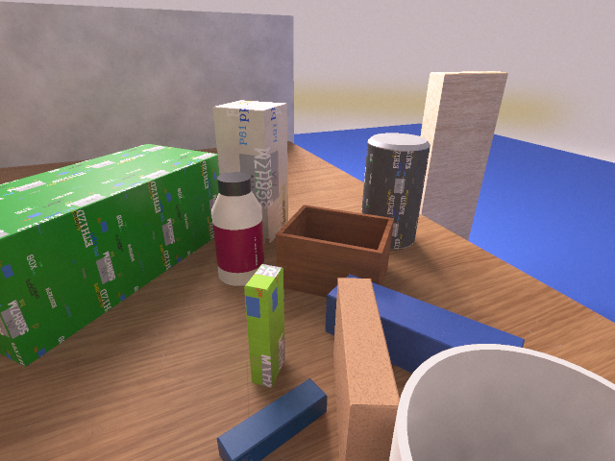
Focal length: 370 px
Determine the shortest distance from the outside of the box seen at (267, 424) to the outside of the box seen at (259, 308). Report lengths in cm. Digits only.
2.0
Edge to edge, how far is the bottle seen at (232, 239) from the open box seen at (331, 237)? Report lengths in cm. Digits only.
2.0
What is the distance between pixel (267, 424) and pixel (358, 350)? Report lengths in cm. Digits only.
7.3
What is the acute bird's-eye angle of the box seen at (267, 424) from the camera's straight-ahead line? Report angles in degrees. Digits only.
51
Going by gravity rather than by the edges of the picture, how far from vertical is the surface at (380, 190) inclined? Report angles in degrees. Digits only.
0
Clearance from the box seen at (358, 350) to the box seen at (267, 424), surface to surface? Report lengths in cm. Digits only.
0.6
